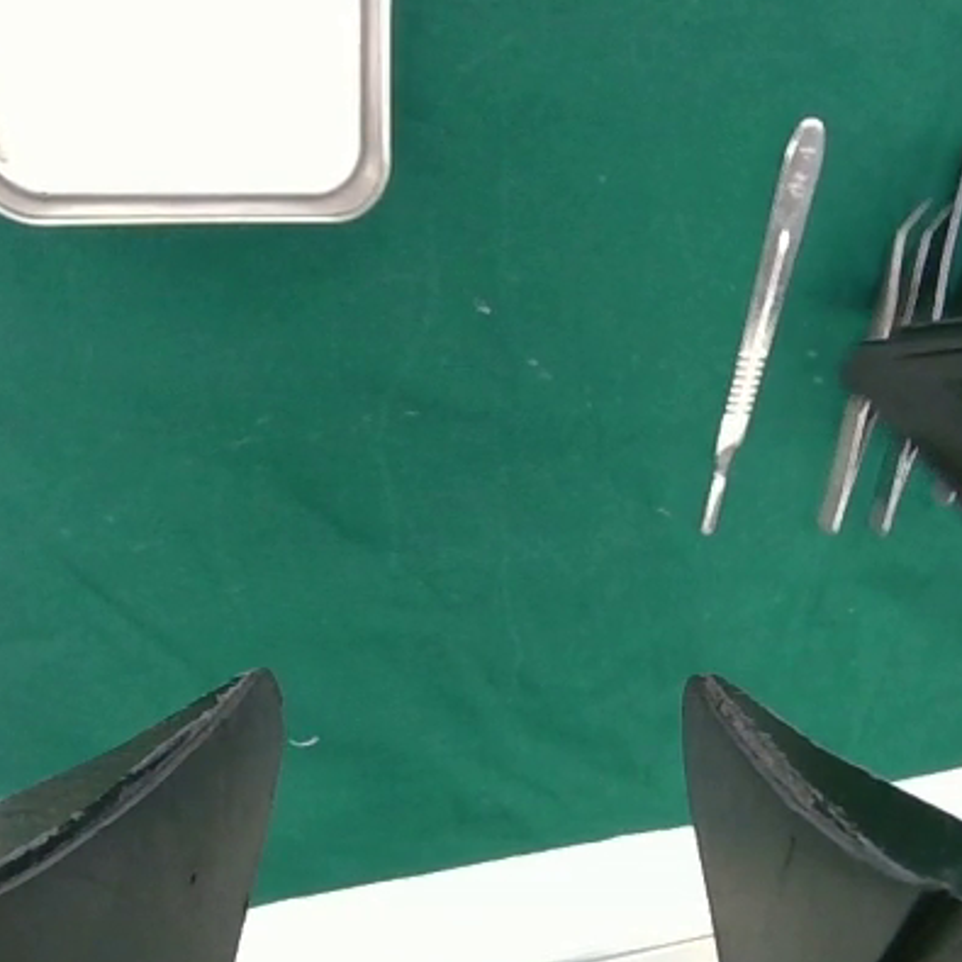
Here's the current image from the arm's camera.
In the pointing direction, the distance still to close between the jaws and the silver tray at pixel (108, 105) is 138 mm.
Only counting the approach direction, the cloth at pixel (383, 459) is forward of the fingertip plane by 127 mm.
Measured left/right from the fingertips, the cloth sits 36 mm to the left.
